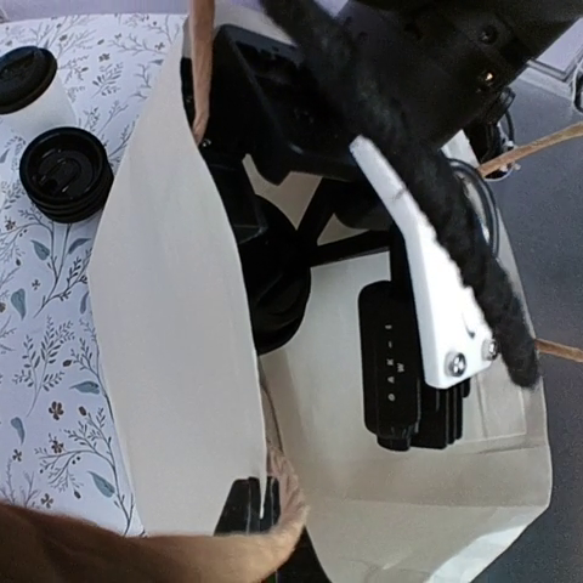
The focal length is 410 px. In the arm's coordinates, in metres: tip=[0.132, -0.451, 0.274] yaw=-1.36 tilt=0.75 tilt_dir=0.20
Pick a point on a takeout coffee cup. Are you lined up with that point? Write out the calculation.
Takeout coffee cup: at (23, 91)
Where the gripper would land if lowered straight down: (258, 435)
Offset right in the image ~ -0.227 m
Offset up in the image ~ 0.301 m
Image right, in the arm's axes = (cos(yaw), sin(yaw)) = (cos(-1.36), sin(-1.36)) = (0.209, -0.978)
Image up, in the arm's axes = (-sin(yaw), cos(yaw)) = (0.978, 0.209)
Move = offset right * image right + offset up * image up = -0.227 * (0.209, -0.978) + 0.301 * (0.978, 0.209) = (0.247, 0.285) m
New position = tip + move = (0.132, -0.451) + (0.247, 0.285) = (0.379, -0.166) m
Length of the move = sqrt(0.247**2 + 0.285**2) = 0.377 m
Lined up (within 0.02 m)? 0.377 >= 0.02, so no
